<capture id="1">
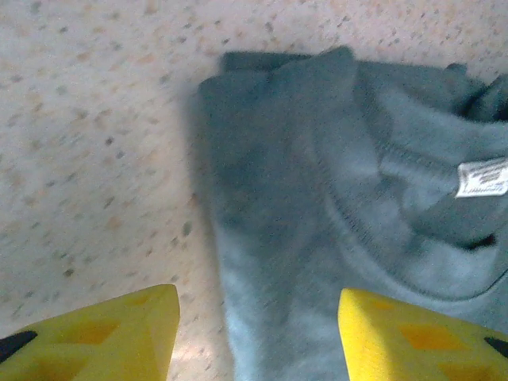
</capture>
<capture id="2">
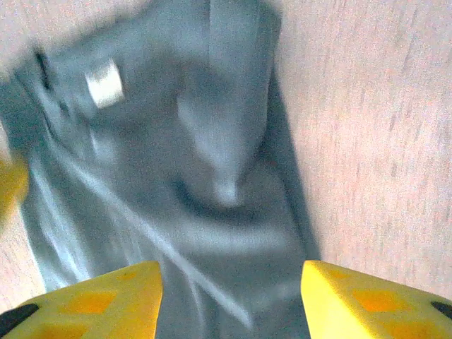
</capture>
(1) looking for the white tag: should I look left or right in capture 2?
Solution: Left.
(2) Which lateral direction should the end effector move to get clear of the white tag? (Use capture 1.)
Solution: Left.
